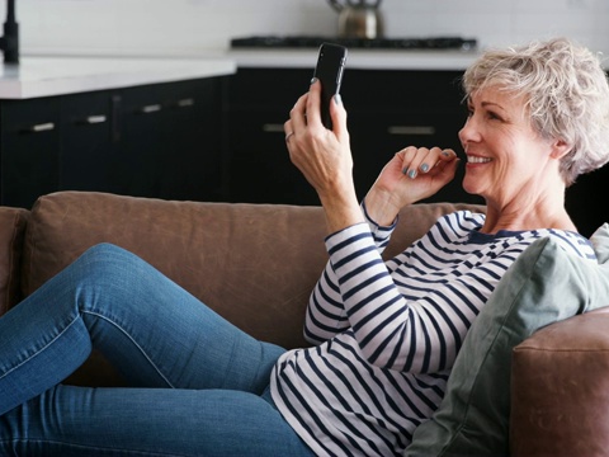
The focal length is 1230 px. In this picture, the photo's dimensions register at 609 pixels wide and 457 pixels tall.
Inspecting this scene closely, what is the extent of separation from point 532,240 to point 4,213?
111cm

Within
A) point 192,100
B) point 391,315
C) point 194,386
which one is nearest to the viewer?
point 391,315

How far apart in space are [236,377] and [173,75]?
107 inches

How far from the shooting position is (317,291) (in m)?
2.21

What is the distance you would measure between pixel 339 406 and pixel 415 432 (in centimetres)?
14

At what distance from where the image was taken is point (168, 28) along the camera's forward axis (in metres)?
6.17

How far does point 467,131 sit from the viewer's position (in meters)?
2.06

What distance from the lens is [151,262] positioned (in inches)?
95.7

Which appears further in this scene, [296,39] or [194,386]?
[296,39]

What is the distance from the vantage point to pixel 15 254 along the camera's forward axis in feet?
8.14

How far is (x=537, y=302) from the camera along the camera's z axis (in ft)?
5.59

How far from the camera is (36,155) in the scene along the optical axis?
137 inches

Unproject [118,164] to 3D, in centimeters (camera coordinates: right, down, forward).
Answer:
(-64, -22, 422)

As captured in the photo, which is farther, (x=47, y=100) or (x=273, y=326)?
(x=47, y=100)

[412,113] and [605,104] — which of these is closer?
[605,104]

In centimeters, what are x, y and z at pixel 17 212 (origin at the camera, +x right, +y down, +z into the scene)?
(-59, -3, 252)

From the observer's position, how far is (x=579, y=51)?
6.82 ft

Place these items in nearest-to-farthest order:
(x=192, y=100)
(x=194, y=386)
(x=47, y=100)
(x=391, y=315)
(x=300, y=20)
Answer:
(x=391, y=315) < (x=194, y=386) < (x=47, y=100) < (x=192, y=100) < (x=300, y=20)

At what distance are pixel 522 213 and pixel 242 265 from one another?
60 cm

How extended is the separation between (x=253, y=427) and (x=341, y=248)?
12.9 inches

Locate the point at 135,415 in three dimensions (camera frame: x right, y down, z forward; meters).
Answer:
(-0.26, 0.29, 1.92)

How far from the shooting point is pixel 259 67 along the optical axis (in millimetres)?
5428

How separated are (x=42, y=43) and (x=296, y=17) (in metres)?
1.31
